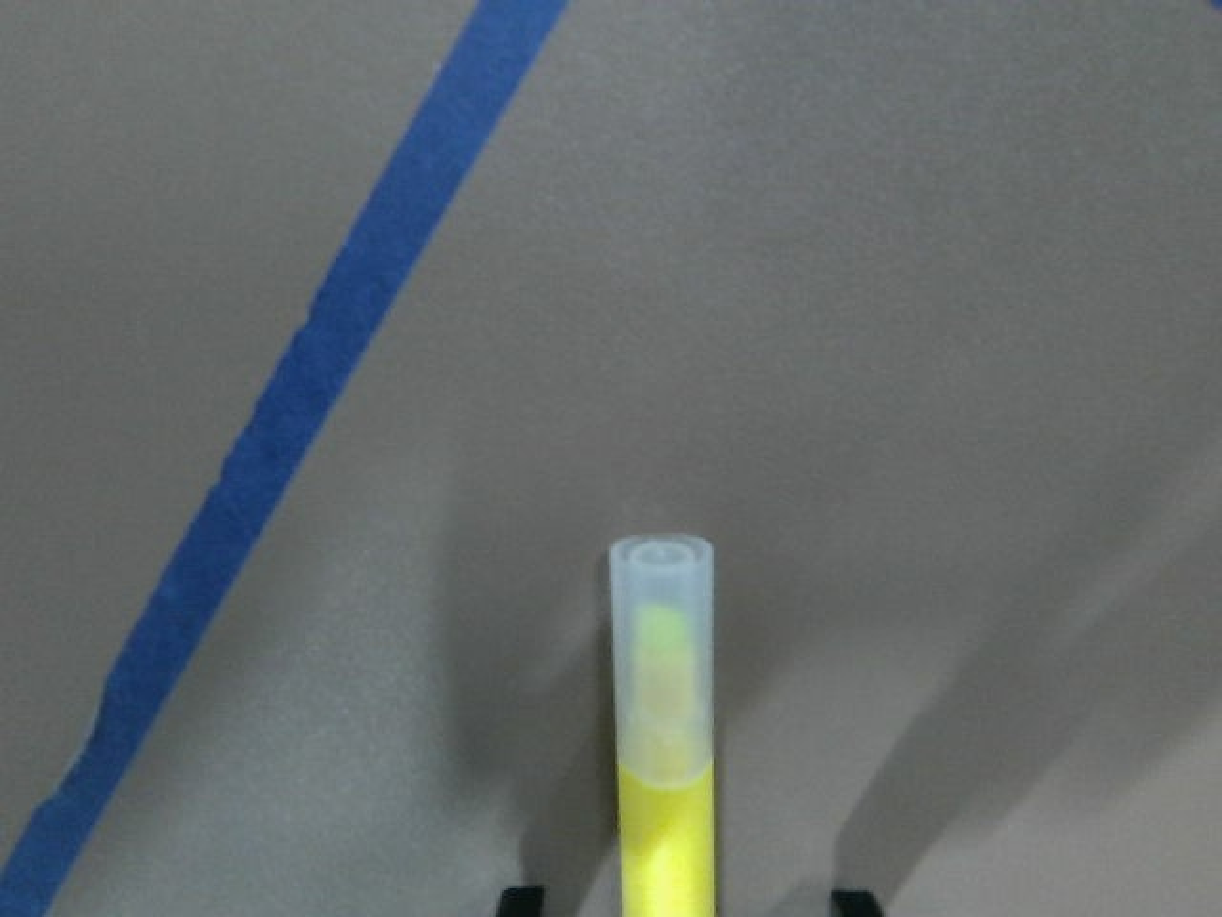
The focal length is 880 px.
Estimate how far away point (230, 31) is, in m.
0.121
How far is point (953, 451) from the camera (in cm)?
13.7
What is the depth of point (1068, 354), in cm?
13.2
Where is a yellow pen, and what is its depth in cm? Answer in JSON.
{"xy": [659, 572], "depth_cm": 13.0}
